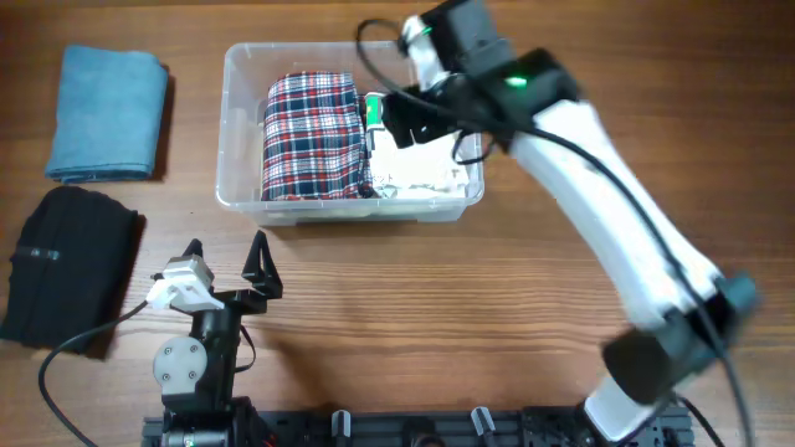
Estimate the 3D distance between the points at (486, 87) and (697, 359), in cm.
28.7
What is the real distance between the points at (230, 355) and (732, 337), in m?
0.523
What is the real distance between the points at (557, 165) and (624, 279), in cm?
10.4
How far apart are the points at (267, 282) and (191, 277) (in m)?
0.134
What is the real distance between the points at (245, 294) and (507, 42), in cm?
41.2
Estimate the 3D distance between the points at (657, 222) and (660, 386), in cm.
13.3
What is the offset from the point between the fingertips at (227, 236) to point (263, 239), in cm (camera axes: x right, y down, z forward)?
5.1, 0.3, -1.3
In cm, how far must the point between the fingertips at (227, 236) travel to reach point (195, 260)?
5.7
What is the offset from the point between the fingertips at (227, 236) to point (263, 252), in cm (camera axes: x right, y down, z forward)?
5.2, 2.0, -1.8
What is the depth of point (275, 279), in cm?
72.4
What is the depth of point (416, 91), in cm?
62.8
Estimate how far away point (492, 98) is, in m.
0.481
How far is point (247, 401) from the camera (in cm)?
71.6
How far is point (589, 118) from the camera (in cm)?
46.3
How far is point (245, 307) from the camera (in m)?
0.701
